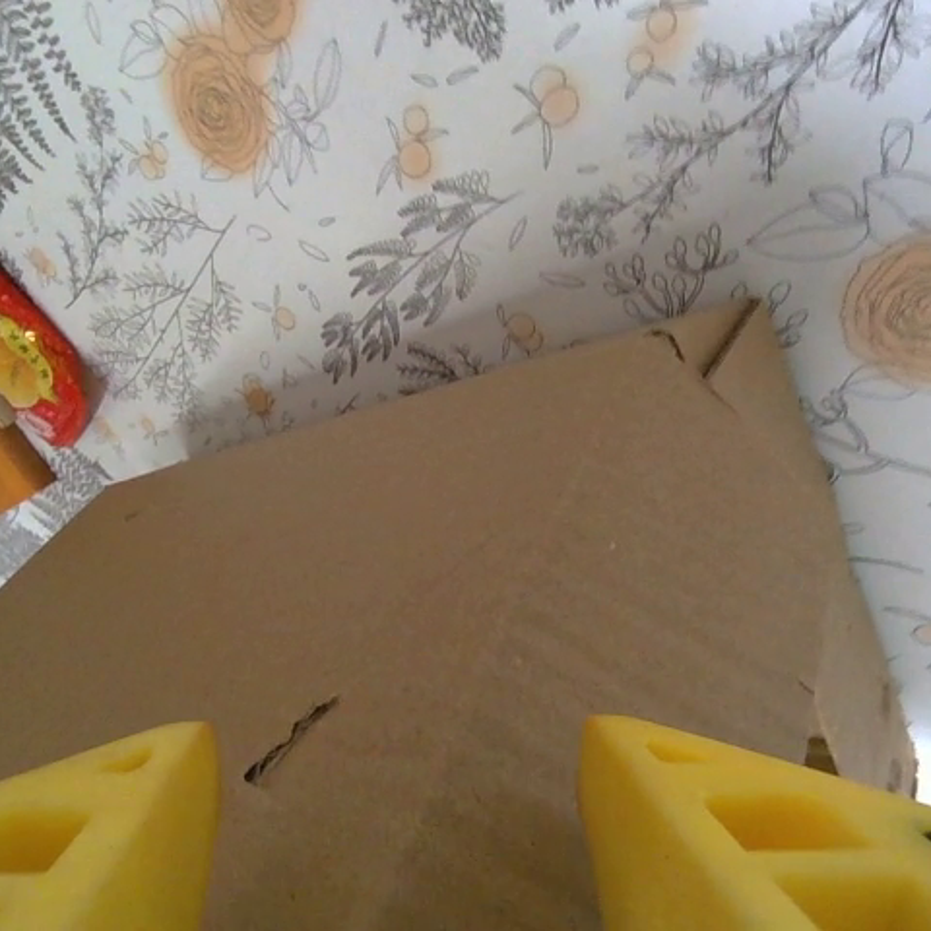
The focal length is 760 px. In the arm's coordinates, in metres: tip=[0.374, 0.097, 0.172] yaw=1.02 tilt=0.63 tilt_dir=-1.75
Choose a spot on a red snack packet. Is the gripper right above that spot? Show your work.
Red snack packet: at (16, 348)
Going straight down, the gripper lands at: (679, 359)
Offset right in the image ≈ -0.329 m
Offset up in the image ≈ -0.103 m
Image right, in the arm's axes = (cos(yaw), sin(yaw)) = (cos(1.02), sin(1.02)) = (0.523, 0.852)
Image up, in the arm's axes = (-sin(yaw), cos(yaw)) = (-0.852, 0.523)
Move = offset right × image right + offset up × image up = -0.329 × (0.523, 0.852) + (-0.103) × (-0.852, 0.523) = (-0.084, -0.334) m
Target = tip + move = (0.374, 0.097) + (-0.084, -0.334) = (0.290, -0.237) m
Length of the move = √((-0.084)² + (-0.334)²) = 0.344 m
Lined up (within 0.02 m)? 0.344 ≥ 0.02, so no
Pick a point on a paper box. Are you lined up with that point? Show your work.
Paper box: at (497, 557)
Going straight down, the gripper lands at: (679, 359)
Offset right in the image ≈ -0.011 m
Offset up in the image ≈ -0.014 m
Image right, in the arm's axes = (cos(yaw), sin(yaw)) = (cos(1.02), sin(1.02)) = (0.523, 0.852)
Image up, in the arm's axes = (-sin(yaw), cos(yaw)) = (-0.852, 0.523)
Move = offset right × image right + offset up × image up = -0.011 × (0.523, 0.852) + (-0.014) × (-0.852, 0.523) = (0.006, -0.017) m
Target = tip + move = (0.374, 0.097) + (0.006, -0.017) = (0.380, 0.080) m
Length of the move = √(0.006² + (-0.017)²) = 0.018 m
Lined up (within 0.02 m)? 0.018 < 0.02, so yes
